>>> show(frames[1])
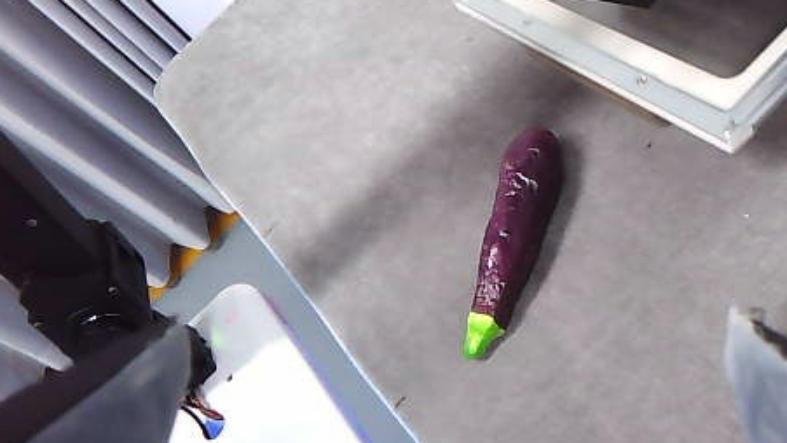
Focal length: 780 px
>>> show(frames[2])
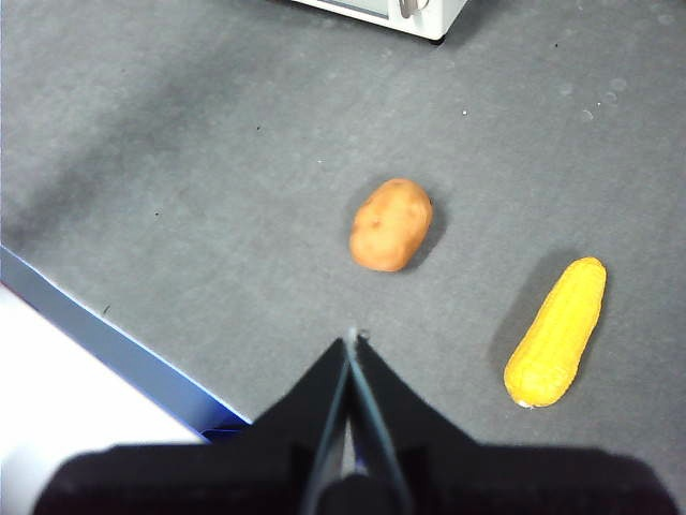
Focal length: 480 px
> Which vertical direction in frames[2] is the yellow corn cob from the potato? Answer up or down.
Down.
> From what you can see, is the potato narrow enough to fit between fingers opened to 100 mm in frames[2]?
Yes.
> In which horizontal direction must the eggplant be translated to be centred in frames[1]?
Left.
